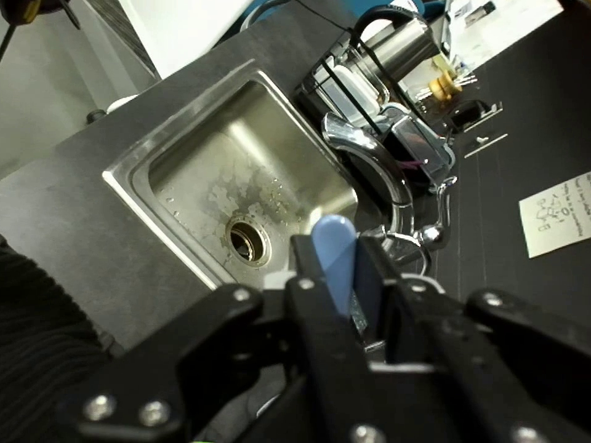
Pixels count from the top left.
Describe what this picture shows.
A black gripper holds a blue, rounded-end object above a dark countertop with a metal sink, a chrome faucet, a rack of items and a handwritten note.
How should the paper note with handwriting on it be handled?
Keep it dry and lift it gently.
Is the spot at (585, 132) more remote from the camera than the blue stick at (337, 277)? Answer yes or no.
yes
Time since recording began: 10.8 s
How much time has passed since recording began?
10.8 s
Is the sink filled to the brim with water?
No, it isn't.
